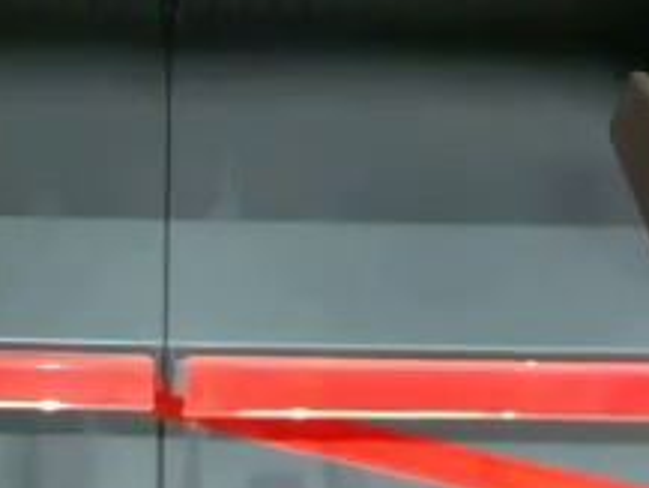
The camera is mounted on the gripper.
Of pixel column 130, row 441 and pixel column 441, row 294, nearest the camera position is pixel column 441, row 294.
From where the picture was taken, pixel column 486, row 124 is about 719 mm away.
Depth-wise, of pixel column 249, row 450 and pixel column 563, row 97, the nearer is pixel column 563, row 97.
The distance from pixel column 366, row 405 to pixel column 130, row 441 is 375 mm.
